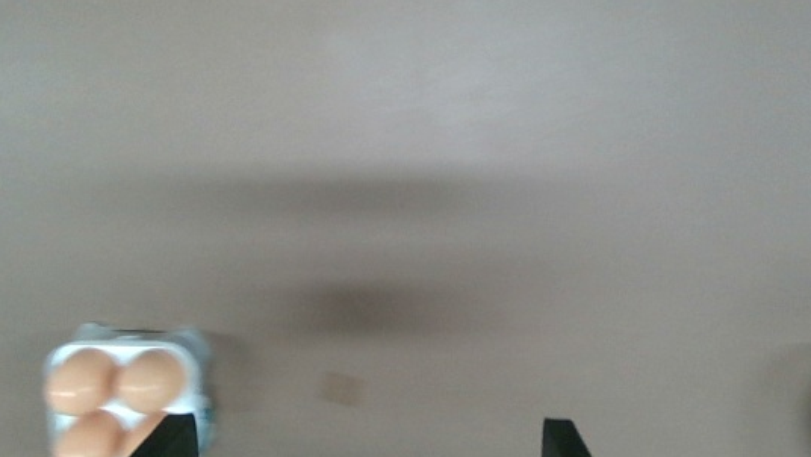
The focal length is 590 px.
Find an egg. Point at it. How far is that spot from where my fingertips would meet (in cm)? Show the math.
Where the fingertips would meet: at (375, 430), depth ≈ 16.4 cm
Egg: at (79, 385), depth ≈ 38.2 cm
Forward = object depth - fingertip depth = 38.2 - 16.4 = 21.8 cm
Right of the fingertips ≈ -20.9 cm
Down from the fingertips ≈ 5.1 cm
Distance = √(forward² + right² + down²) = √(21.8² + (-20.9)² + 5.1²) = 30.6 cm
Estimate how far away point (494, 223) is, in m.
0.42
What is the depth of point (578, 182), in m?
0.42
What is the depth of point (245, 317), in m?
0.43
